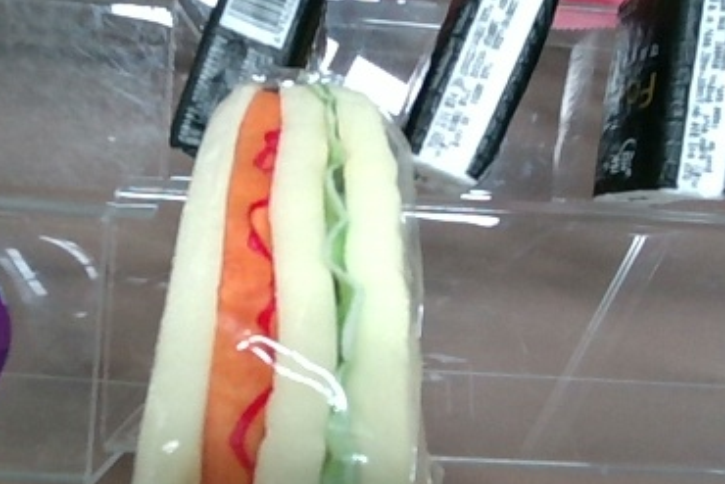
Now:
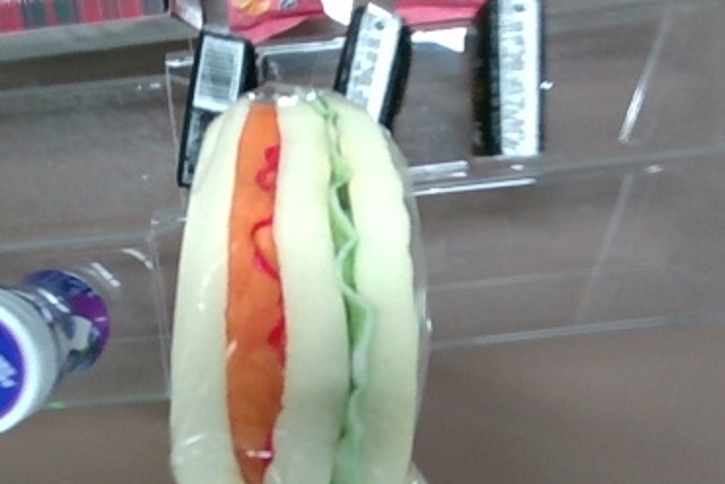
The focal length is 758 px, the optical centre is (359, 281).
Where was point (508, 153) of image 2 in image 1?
[682, 189]
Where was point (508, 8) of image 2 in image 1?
out of view
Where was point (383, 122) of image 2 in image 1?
[507, 106]
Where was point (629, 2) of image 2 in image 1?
out of view
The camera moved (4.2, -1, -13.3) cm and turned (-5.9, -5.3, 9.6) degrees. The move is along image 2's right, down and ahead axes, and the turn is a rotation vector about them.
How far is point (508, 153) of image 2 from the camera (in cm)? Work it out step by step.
Same point in image 1: (682, 189)
Lens distortion: small
With the camera's turn undone = (682, 189) rotated by (5.9, 5.3, -9.6) degrees = (748, 40)
Parallax in x = 748 - 508 = 240 px
Pixels from centre = 748 - 359 = 389 px
Depth = (focal length * move right - pixels from centre * move ahead) / parallax = (758 * 4.2 - 389 * (-13.3)) / 240 = (3183.6 - (-5173.7)) / 240 = 8357.3 / 240 = 34.8 cm
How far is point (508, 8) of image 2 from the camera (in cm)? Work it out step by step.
Same point in image 1: out of view, so can't triangulate
Estimated depth ≈ 33.4 cm
